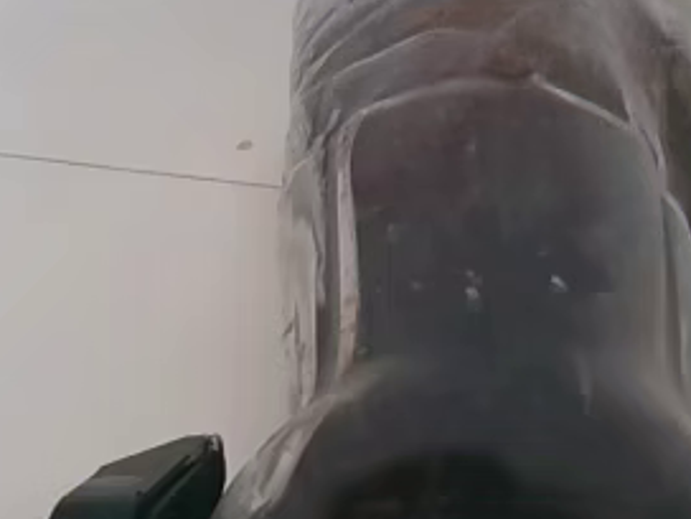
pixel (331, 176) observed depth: 0.094 metres
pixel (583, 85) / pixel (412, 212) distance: 0.021 metres
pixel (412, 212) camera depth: 0.086 metres
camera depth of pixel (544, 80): 0.091 metres
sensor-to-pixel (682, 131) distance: 0.106 metres
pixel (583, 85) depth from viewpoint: 0.092 metres
